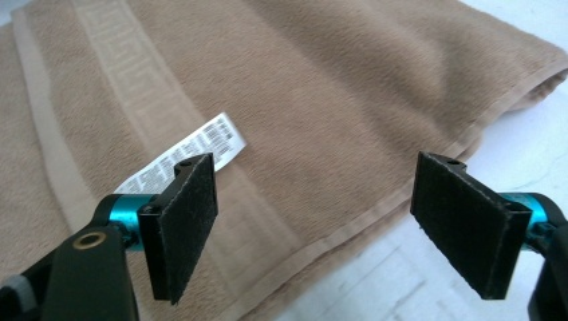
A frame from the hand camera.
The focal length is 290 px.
Q: How far does the camera sit from the surface at (389, 51) in meters? Reply in plain English.
A: Looks like 0.196 meters.
Q: For this image, determine the depth of the surface at (164, 306). Use meters. Reply in plain English.
A: It's roughly 0.148 meters from the lens.
Q: Report the depth value at the surface at (281, 179). Use meters. Reply in plain English.
A: 0.178 meters from the camera.
Q: does the camera sit more than 0.3 meters from the surface at (308, 133)
True or false?
A: False
